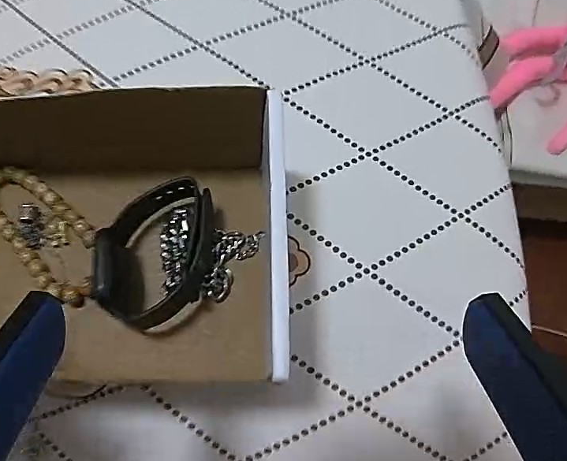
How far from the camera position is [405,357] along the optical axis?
235mm

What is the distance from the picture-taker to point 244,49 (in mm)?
293

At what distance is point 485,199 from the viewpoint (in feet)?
0.87

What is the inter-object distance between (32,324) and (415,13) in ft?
1.04

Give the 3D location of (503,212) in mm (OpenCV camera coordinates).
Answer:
(128, -7, 263)

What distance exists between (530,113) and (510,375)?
0.61m

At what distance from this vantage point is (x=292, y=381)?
9.02 inches

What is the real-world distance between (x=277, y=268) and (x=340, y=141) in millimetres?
124

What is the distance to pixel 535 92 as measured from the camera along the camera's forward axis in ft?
1.99

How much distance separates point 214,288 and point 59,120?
111 millimetres

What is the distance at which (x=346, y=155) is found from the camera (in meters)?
0.27

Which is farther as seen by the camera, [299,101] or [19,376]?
[299,101]

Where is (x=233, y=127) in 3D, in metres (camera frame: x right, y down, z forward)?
(-0.023, -0.048, 0.223)

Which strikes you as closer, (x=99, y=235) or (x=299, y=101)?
(x=99, y=235)

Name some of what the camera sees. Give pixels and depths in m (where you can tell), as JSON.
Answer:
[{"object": "open cardboard box", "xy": [277, 238], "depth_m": 0.177}, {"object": "beige bead bracelet", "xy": [14, 210]}, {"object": "silver chain", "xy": [222, 253]}, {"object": "white checked table", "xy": [345, 127], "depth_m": 0.278}, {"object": "black wristband", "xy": [129, 253], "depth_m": 0.237}]

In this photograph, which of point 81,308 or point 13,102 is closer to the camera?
point 13,102

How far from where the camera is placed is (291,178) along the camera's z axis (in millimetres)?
265

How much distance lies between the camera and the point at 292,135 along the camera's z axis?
0.899 ft
